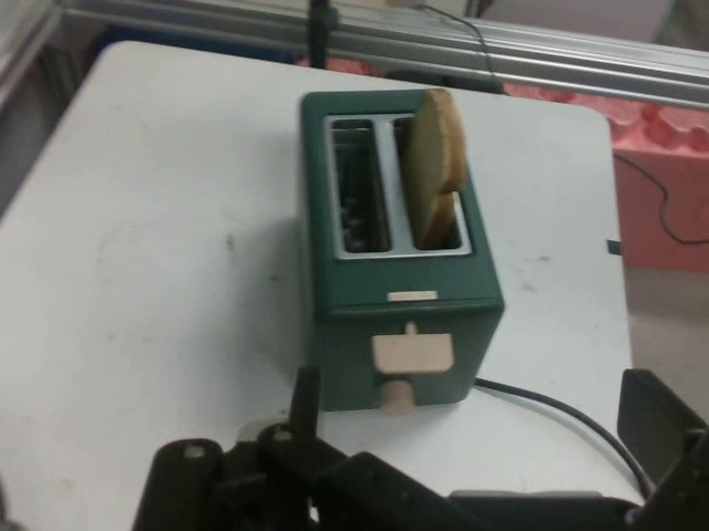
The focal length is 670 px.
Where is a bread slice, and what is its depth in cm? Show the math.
Location: (431, 149)
Edge pixels: (434, 89), (434, 248)
Size in the image = 248 - 89 = 159 px
Physical size ~ 11.0 cm
Distance = focal length * physical size / size in the image = 670 * 11.0 / 159 = 46.4 cm
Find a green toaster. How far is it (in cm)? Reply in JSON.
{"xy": [399, 278], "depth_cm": 44.3}
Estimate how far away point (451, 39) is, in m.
0.843
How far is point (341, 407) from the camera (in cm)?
54.7
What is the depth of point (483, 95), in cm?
78.8
